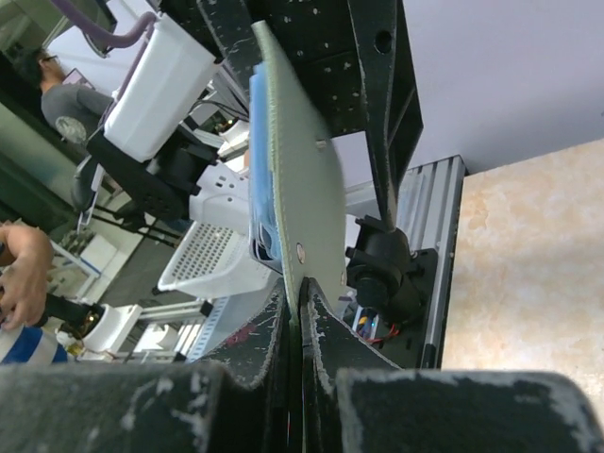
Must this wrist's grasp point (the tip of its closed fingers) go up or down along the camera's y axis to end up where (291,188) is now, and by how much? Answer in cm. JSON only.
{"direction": "up", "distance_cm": 3.5}

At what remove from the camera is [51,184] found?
4.74 m

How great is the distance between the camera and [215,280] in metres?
0.77

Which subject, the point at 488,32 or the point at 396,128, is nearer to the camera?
the point at 396,128

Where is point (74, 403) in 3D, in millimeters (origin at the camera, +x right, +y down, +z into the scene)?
(-18, 14, 32)

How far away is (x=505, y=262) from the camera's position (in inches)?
20.20

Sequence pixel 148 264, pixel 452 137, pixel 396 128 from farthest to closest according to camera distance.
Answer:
pixel 148 264 > pixel 452 137 > pixel 396 128

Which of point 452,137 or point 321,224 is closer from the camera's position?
point 321,224

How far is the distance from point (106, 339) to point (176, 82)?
0.82 meters

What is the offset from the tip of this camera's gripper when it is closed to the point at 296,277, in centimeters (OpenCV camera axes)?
(-0.1, -0.5, -2.0)

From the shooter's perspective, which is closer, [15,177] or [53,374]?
[53,374]

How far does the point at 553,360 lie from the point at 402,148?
33.0 centimetres

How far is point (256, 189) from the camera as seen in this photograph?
142mm

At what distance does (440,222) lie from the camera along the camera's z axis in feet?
2.06

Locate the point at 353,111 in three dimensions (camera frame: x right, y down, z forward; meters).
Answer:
(0.027, -0.060, 0.215)

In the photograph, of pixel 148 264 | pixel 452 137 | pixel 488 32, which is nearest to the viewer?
pixel 488 32

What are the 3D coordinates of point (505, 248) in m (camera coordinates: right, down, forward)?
(0.267, 0.029, 0.527)

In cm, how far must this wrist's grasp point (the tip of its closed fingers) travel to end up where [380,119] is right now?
8.2

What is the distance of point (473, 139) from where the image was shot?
0.68 meters

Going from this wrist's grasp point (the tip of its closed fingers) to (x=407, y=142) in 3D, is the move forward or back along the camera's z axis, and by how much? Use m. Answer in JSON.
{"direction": "forward", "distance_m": 0.063}

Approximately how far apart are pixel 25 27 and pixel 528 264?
4.87 m

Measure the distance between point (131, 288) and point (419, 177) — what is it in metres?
3.48

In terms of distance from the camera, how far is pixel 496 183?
61.4 cm

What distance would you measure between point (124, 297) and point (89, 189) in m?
3.38

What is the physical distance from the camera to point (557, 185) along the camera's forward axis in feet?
1.77

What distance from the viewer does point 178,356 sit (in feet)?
2.64

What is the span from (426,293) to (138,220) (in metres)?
2.70
